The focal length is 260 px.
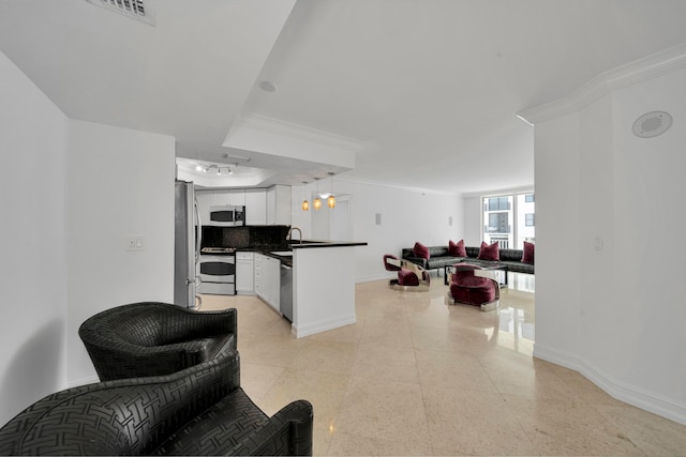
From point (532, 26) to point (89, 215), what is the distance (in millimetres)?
3424

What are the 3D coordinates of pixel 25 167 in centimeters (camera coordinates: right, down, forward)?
(-184, -35, 150)

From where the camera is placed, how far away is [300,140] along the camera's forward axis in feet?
10.9

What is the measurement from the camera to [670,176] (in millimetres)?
1805

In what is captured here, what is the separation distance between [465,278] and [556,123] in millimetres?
2695

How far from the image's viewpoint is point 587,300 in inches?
89.2

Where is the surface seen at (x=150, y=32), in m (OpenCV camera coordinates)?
(-0.89, -0.91, 1.20)

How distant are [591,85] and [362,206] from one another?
4.75 metres

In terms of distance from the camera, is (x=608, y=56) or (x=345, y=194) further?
(x=345, y=194)

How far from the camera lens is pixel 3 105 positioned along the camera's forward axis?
1307 mm

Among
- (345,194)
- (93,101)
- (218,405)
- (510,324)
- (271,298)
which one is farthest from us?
(345,194)

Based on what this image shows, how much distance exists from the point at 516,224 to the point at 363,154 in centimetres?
650

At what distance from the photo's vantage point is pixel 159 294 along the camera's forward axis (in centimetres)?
237

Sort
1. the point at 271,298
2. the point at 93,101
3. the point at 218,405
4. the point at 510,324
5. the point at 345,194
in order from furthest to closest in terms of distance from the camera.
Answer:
1. the point at 345,194
2. the point at 271,298
3. the point at 510,324
4. the point at 93,101
5. the point at 218,405

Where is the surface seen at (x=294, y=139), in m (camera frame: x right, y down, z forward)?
(-0.62, -1.12, 3.27)

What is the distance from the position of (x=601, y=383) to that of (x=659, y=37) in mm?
2511

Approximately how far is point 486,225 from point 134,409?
9.78 m

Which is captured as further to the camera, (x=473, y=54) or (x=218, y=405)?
(x=473, y=54)

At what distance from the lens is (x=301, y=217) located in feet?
19.0

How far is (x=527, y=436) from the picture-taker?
164cm

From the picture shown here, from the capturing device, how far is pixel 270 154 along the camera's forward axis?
3.12m

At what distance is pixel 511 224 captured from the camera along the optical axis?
8195mm

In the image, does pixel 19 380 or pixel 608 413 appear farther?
pixel 608 413
